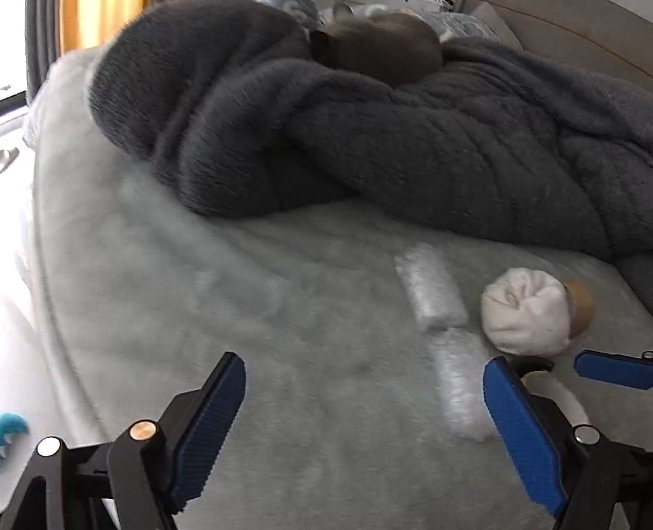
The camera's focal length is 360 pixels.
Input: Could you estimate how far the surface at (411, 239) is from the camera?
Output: Roughly 31.8 cm.
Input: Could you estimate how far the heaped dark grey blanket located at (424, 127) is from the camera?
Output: Roughly 28.2 cm.
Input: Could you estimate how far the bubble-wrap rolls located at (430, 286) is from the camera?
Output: Roughly 23.1 cm.
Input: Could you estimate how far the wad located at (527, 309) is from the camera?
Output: Roughly 20.8 cm.
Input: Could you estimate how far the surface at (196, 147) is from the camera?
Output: Roughly 23.9 cm.
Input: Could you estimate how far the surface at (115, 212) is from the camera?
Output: Roughly 27.1 cm.
